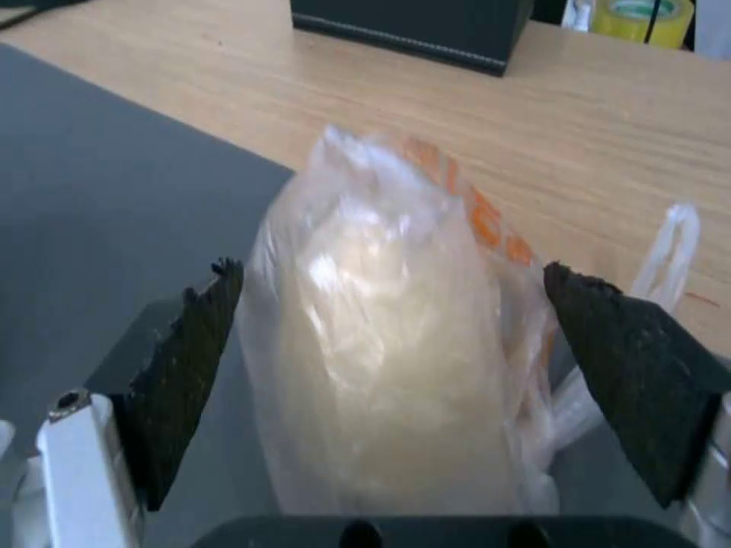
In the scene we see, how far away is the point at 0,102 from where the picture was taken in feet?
0.87

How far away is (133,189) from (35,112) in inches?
4.68

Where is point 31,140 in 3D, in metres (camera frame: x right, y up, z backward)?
(-0.220, 0.066, -0.239)

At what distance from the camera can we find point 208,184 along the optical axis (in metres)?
0.21

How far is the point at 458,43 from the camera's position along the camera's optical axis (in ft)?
0.98

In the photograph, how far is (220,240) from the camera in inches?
7.51

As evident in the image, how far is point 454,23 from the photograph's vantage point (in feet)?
0.96

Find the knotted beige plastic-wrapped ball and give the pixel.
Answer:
(397,336)

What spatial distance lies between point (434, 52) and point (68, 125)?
27.3 centimetres

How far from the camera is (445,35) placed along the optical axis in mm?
300

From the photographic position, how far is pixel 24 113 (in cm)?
25.8

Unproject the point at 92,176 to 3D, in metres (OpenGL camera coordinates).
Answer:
(-0.166, 0.045, -0.220)

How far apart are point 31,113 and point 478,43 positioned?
0.33m

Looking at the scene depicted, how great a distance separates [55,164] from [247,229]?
5.47 inches

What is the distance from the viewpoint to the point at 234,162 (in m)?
0.22
